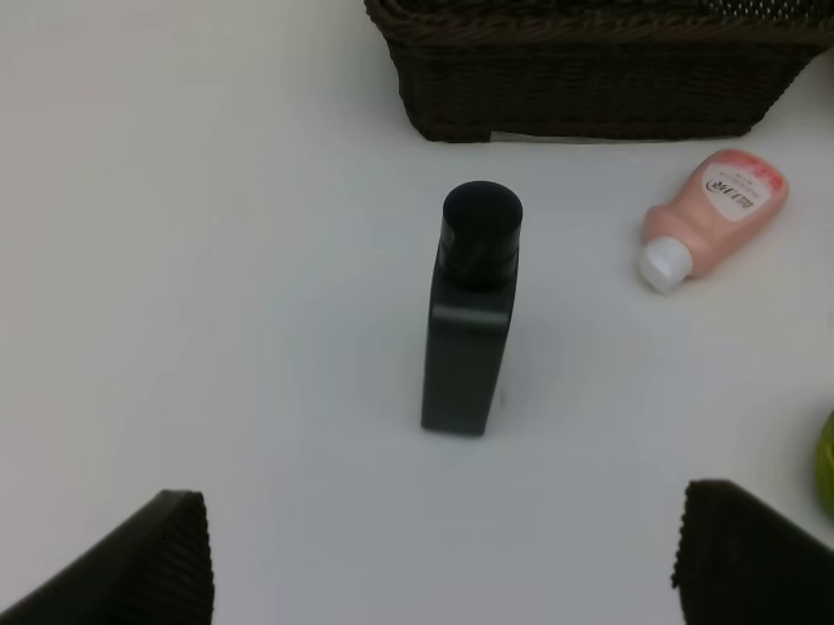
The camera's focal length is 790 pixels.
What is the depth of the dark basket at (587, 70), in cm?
48.6
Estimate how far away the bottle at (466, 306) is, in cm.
32.2
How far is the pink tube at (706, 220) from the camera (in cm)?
46.2
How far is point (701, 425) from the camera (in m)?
0.415
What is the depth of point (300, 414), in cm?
40.6
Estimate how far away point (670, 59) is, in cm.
47.2
